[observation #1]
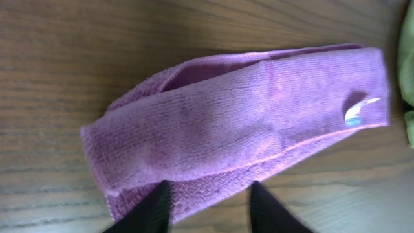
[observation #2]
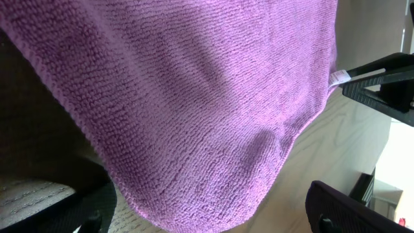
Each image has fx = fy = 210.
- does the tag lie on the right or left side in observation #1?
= right
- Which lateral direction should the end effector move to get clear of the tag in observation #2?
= left
